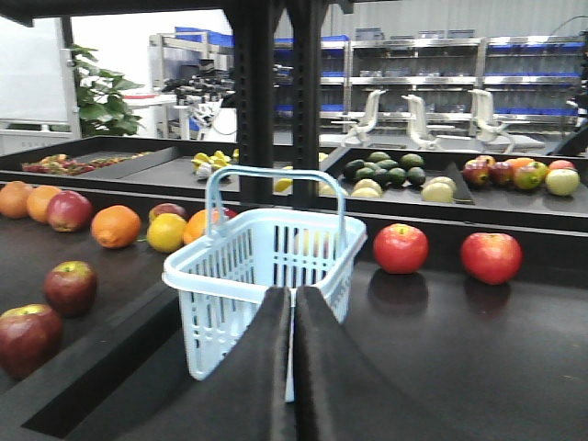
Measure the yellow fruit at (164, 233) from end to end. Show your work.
Real size ≈ 8.1 cm
Edge pixels: (161, 252), (169, 213)
Size in pixels = √((169 − 161)² + (252 − 213)²) = 40 px
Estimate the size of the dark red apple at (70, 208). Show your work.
Real size ≈ 9.5 cm
Edge pixels: (70, 190), (70, 231)
Size in pixels = 231 − 190 = 41 px
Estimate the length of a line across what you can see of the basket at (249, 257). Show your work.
Real size ≈ 21.7 cm
Edge pixels: (175, 288), (347, 217)
Size in pixels = √((347 − 175)² + (288 − 217)²) = 186 px
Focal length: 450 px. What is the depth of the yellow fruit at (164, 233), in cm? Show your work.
Depth = focal length × real size / size in pixels = 450 × 8.1 / 40 = 91.1 cm
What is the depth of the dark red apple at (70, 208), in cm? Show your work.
Depth = focal length × real size / size in pixels = 450 × 9.5 / 41 = 104.3 cm
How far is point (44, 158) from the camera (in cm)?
184.6
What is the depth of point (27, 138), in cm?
216.6
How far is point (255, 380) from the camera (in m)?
0.07
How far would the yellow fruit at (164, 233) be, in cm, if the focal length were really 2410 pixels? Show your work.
Depth = focal length × real size / size in pixels = 2410 × 8.1 / 40 = 488.0 cm
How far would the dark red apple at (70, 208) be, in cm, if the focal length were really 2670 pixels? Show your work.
Depth = focal length × real size / size in pixels = 2670 × 9.5 / 41 = 618.7 cm
